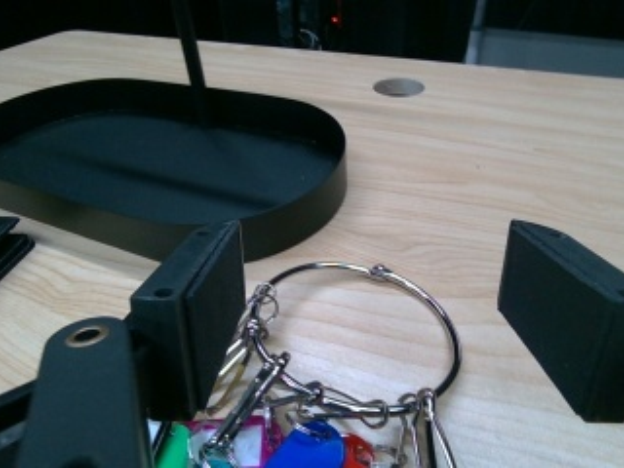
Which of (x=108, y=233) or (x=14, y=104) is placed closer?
(x=108, y=233)

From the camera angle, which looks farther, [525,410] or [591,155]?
[591,155]

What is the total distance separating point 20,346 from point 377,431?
0.537ft

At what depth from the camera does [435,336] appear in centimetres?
18.3

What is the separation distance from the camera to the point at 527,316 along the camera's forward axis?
0.284ft

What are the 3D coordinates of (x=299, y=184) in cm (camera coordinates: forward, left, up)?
(28.2, 0.8, 3.3)

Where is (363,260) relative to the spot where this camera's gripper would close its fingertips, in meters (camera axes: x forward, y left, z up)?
(0.113, -0.012, -0.008)

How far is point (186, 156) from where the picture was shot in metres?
0.322

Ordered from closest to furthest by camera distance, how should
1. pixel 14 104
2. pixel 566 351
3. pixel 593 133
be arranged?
pixel 566 351 → pixel 593 133 → pixel 14 104

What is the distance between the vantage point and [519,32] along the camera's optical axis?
141.8 centimetres

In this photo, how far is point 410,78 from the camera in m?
0.422

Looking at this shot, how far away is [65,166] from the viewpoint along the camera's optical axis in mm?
326

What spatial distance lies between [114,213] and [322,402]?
14.9 centimetres

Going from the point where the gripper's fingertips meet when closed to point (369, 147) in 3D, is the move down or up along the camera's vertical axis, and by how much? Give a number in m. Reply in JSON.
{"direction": "up", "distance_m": 0.072}

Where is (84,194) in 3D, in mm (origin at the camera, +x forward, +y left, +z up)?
(294, 152, 27)

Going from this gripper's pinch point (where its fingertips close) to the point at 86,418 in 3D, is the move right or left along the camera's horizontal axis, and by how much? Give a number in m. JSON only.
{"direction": "left", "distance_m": 0.043}

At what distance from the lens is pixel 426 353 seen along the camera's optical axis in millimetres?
177

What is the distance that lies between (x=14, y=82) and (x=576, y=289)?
0.581m

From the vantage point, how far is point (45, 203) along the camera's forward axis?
0.252 metres

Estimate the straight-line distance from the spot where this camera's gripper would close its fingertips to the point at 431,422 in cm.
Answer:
7.3

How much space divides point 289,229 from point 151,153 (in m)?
0.163

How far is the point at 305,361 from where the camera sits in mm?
179

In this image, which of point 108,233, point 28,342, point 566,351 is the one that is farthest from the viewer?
point 108,233

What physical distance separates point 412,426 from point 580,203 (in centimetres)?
18.6

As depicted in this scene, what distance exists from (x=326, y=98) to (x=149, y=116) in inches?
6.28

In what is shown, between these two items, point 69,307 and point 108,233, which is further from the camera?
point 108,233

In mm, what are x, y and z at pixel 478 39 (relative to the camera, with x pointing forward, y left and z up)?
(1493, -605, 703)
